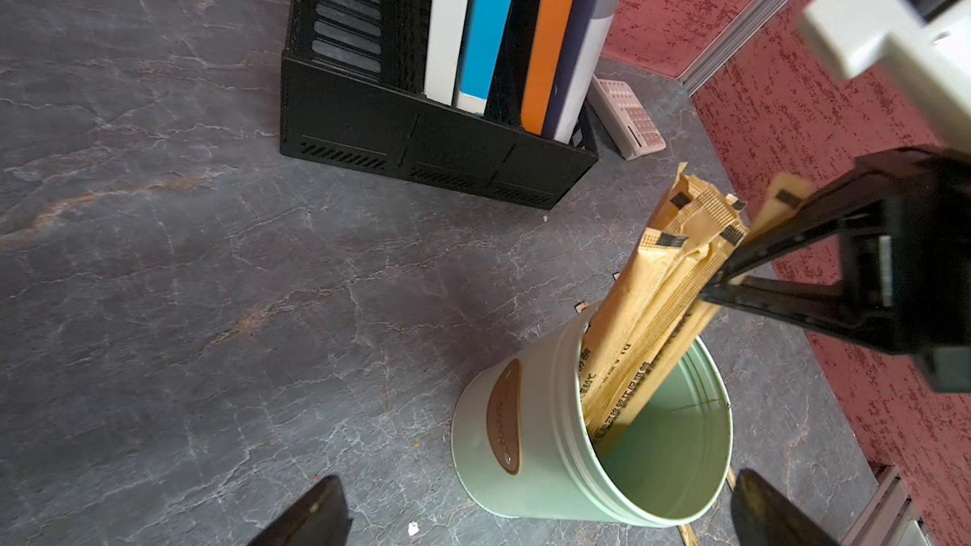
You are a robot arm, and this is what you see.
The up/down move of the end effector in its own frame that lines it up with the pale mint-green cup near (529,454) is 80 mm down.
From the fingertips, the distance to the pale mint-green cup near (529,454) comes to 110 mm.
